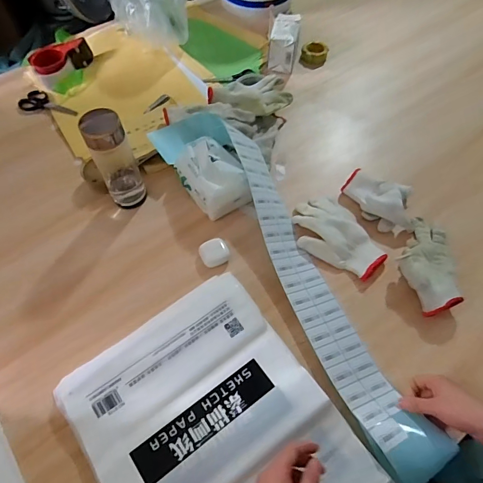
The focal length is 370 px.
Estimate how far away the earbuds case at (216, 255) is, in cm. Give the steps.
Edge pixels: (200, 258), (228, 247)
True size ≈ 5.3 cm
Size in the image = sqrt((228 - 200)^2 + (258 - 247)^2) = 30 px
Distance from the camera = focal length * true size / size in the image = 370 * 5.3 / 30 = 65.4 cm
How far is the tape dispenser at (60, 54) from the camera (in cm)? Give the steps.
Edge pixels: (30, 65), (91, 50)
True size ≈ 15.5 cm
Size in the image = sqrt((91 - 30)^2 + (65 - 50)^2) = 63 px
Distance from the camera = focal length * true size / size in the image = 370 * 15.5 / 63 = 91.0 cm
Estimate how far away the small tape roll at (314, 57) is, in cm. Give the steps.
Edge pixels: (300, 55), (327, 55)
True size ≈ 7.1 cm
Size in the image = 327 - 300 = 27 px
Distance from the camera = focal length * true size / size in the image = 370 * 7.1 / 27 = 97.3 cm
